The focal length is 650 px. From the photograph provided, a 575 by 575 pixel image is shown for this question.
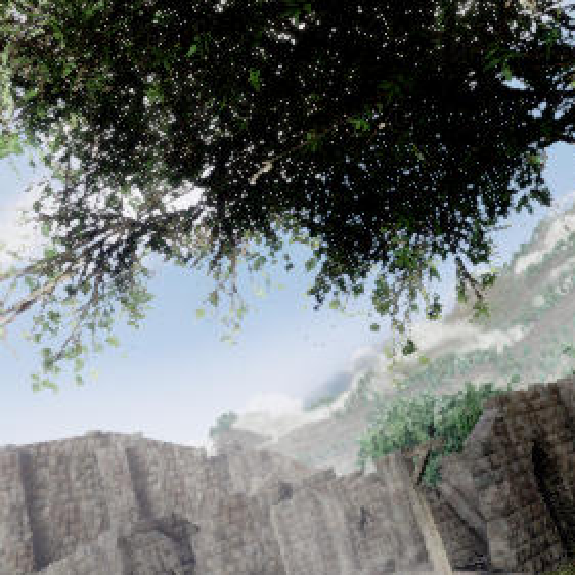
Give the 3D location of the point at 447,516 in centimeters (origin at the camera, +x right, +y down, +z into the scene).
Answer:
(764, 1082, 2975)

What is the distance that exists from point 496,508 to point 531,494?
81.3 inches

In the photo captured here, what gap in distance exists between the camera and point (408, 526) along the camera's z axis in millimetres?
30911

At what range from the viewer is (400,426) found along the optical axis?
50.6 metres

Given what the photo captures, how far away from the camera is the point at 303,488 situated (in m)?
41.0

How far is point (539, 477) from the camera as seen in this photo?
2292 centimetres

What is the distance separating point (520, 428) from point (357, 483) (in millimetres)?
13525

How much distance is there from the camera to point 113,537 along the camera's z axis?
892 inches

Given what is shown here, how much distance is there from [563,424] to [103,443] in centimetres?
2269

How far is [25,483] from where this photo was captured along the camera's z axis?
104ft

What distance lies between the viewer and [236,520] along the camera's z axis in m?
19.2

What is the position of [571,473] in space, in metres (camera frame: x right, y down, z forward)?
(10.74, 7.04, 23.14)

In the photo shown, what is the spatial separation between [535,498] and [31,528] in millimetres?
22303

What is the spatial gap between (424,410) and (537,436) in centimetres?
2999

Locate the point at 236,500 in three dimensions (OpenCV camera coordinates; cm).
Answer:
(-133, 628, 1946)

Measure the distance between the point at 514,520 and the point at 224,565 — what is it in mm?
8935

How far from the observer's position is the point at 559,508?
22339mm

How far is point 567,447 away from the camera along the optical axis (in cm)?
2384
